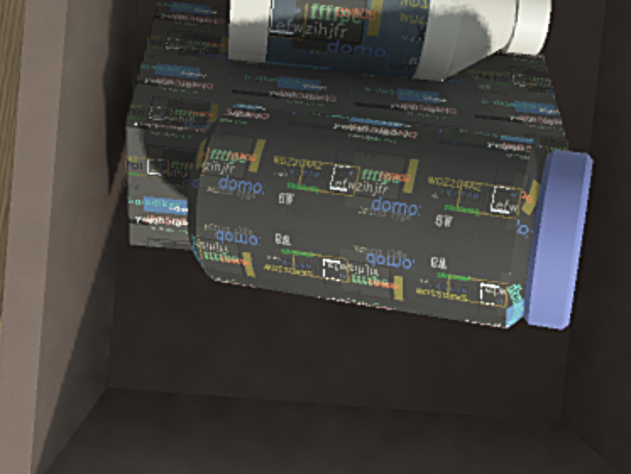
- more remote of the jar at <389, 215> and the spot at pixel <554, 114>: spot at pixel <554, 114>
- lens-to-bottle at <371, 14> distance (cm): 38.4
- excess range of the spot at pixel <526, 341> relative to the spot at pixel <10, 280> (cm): 18.1
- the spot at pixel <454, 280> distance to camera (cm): 31.8
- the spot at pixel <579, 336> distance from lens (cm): 49.8
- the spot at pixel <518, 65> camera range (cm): 44.4
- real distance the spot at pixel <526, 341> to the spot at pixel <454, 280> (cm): 20.9
